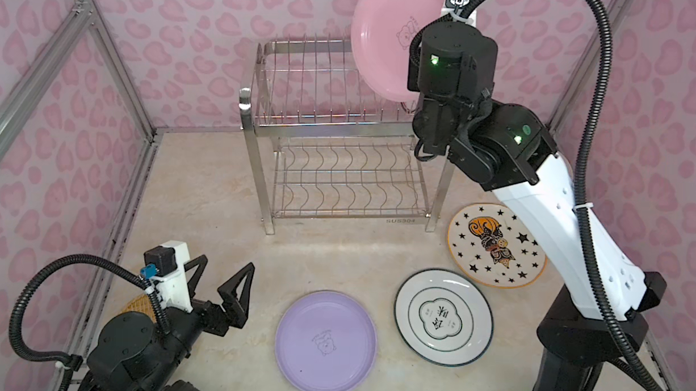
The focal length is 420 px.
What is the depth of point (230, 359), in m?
0.833
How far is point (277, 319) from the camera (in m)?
0.886
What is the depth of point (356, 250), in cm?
98.2
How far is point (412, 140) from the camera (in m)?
1.134
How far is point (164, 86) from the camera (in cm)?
115.2
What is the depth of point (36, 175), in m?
0.820
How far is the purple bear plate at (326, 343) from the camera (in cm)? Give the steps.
Endpoints: (274, 343), (378, 343)
True size ≈ 20.6 cm
Apparent size = 378 − 274 = 104 px
Distance from the camera = focal length × true size / apparent size = 420 × 20.6 / 104 = 83.2 cm
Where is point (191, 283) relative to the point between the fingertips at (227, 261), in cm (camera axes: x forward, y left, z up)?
0.2, 5.7, -3.4
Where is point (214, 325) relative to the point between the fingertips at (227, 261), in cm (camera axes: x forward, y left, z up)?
-8.6, -0.2, -6.6
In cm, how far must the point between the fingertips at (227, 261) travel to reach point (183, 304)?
11.1
